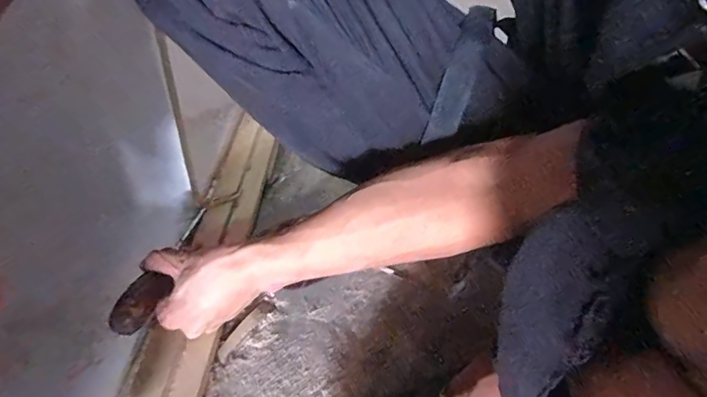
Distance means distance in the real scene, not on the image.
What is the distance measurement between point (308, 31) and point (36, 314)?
0.420 metres

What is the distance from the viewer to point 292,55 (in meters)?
0.338

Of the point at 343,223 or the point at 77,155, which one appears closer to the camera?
the point at 343,223

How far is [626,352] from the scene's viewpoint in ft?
0.493

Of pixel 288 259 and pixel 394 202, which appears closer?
pixel 394 202

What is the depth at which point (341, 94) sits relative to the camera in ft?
1.186

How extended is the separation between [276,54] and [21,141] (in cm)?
29.9

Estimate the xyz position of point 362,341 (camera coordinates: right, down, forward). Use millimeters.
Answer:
(10, 154, 482)

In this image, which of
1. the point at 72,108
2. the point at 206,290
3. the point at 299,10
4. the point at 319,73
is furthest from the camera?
the point at 72,108

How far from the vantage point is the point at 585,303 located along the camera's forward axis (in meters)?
0.173

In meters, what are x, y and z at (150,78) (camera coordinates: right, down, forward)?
(-0.219, -0.129, 0.486)

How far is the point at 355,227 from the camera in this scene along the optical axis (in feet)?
1.133

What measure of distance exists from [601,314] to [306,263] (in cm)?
24.0

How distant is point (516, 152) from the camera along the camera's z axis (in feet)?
0.945

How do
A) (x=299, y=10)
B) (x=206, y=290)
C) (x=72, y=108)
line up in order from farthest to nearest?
(x=72, y=108), (x=206, y=290), (x=299, y=10)

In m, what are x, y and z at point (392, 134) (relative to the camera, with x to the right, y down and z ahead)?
(0.033, -0.054, 0.376)

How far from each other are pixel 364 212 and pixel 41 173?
359 millimetres

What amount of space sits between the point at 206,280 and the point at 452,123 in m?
0.248

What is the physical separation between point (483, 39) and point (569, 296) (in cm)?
23.2

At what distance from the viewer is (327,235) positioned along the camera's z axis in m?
0.355

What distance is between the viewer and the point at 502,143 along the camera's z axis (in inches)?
11.97

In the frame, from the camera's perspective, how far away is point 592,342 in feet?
0.540

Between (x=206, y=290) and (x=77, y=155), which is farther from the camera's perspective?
(x=77, y=155)
